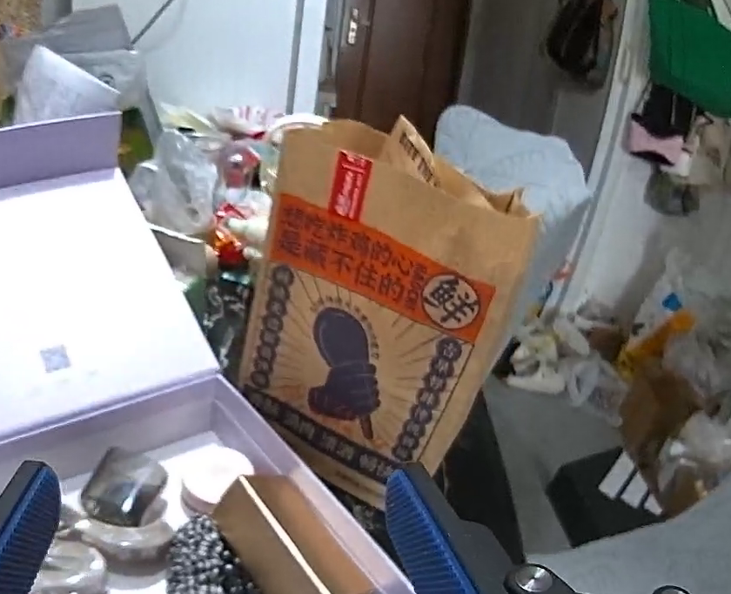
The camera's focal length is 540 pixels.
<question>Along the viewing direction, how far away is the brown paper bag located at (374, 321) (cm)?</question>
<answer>The camera is 32 centimeters from the brown paper bag located at (374, 321).</answer>
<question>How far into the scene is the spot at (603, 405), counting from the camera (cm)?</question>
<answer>That's 181 centimeters.</answer>
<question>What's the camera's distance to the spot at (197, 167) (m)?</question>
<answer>That's 0.52 meters.</answer>
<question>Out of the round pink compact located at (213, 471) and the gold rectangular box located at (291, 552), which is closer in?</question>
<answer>It looks like the gold rectangular box is nearer.</answer>
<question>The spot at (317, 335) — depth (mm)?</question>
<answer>Approximately 344 millimeters.</answer>
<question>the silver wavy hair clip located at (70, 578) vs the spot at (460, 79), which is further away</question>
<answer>The spot at (460, 79) is farther.</answer>
